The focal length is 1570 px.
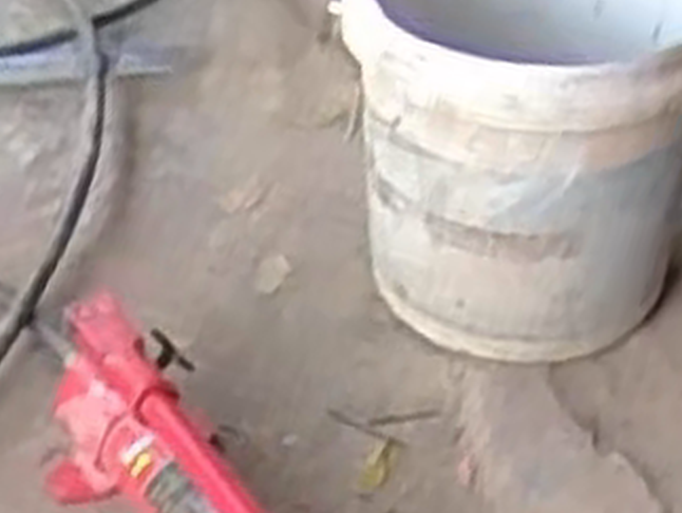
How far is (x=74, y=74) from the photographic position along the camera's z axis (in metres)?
1.418

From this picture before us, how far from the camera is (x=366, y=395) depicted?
3.747 ft

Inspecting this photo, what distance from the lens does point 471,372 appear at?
3.755 feet

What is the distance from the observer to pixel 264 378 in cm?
115.0

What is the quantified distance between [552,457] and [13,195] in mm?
526

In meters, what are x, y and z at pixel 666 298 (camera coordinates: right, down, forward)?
(0.246, 0.032, 1.179)

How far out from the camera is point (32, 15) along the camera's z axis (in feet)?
5.001

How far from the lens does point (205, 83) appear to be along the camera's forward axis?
4.704 feet

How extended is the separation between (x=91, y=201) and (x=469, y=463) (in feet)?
1.376

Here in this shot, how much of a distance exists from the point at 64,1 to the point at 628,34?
59.1cm

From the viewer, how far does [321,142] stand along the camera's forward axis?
1.369 meters

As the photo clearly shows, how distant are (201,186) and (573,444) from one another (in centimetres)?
41.6

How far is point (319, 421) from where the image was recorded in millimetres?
1127

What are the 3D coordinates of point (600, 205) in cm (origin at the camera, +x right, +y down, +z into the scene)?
(17.4, -3.4, 104.7)

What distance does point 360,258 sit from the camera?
1252mm

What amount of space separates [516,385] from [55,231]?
0.412 metres

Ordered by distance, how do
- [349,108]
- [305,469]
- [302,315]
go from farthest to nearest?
[349,108]
[302,315]
[305,469]

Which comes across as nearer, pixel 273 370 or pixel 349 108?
pixel 273 370

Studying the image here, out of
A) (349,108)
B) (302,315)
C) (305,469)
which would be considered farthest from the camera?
(349,108)

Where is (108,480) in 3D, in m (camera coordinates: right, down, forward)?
(-0.153, 0.148, 1.046)

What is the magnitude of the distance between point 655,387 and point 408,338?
0.617 feet
